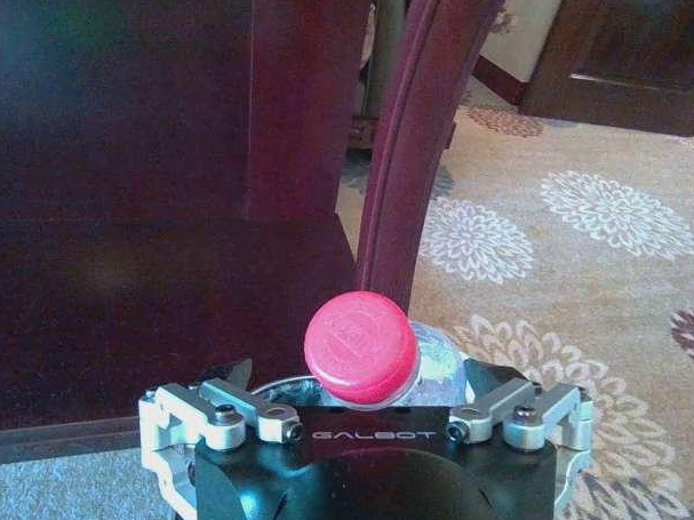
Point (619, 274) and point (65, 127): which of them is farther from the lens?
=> Point (619, 274)
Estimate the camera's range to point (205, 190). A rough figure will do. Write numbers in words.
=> Eighty-two centimetres
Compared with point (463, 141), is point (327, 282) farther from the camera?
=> No
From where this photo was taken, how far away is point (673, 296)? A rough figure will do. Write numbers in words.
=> One hundred four centimetres
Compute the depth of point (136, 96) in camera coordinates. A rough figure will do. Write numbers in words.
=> Seventy centimetres
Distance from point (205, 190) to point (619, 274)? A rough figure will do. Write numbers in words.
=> Ninety-six centimetres
